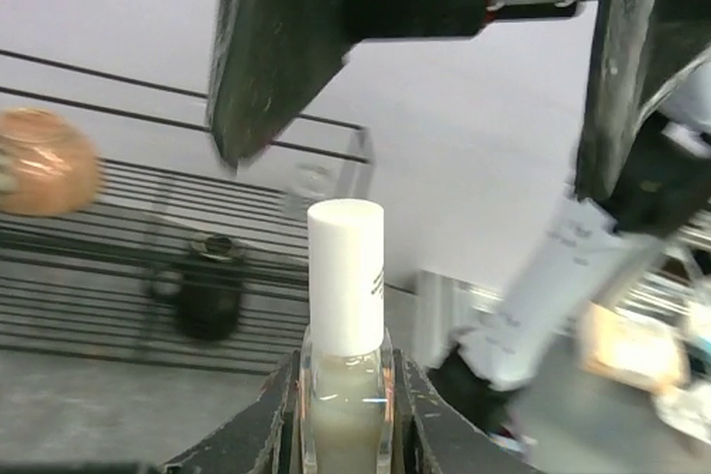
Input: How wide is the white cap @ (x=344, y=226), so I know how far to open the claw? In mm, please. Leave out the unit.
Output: 15
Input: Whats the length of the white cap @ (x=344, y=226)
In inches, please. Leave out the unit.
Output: 1.3
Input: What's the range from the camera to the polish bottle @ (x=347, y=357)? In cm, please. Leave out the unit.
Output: 11.8
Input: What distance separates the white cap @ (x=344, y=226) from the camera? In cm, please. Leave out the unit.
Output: 10.6
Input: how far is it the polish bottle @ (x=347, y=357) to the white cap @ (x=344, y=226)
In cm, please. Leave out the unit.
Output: 2.9
